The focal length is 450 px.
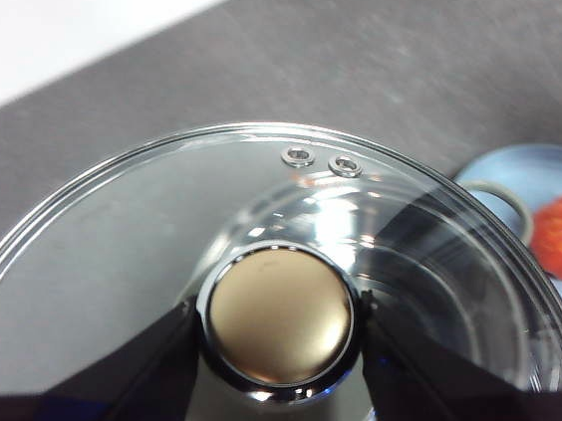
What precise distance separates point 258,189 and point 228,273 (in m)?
0.064

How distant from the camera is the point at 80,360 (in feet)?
0.494

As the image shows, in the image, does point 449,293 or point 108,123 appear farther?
point 108,123

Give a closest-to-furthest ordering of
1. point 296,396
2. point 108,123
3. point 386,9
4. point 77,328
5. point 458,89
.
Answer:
point 296,396, point 77,328, point 458,89, point 108,123, point 386,9

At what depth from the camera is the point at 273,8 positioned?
0.729 m

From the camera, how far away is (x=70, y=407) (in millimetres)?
63

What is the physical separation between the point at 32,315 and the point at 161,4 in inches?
25.98

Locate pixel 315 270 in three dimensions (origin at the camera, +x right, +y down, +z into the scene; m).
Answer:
(0.009, 0.016, 0.117)

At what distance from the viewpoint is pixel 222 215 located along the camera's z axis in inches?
6.81

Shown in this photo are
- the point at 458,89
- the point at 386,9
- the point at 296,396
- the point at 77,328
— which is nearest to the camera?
the point at 296,396

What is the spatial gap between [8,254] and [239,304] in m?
0.097

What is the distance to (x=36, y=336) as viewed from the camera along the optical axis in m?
0.151

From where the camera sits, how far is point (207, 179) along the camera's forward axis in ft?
0.584

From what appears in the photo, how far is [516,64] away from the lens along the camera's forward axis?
588mm

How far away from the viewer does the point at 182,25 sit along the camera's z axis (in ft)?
2.431

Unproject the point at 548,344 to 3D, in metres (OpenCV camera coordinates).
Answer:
(0.093, 0.047, 0.157)

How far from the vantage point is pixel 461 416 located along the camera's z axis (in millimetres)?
70

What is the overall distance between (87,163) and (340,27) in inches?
16.12

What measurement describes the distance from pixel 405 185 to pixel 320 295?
82mm

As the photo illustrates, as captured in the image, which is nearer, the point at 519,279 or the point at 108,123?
the point at 519,279

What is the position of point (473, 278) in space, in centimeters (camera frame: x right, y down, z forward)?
(7.1, 2.5, 16.7)
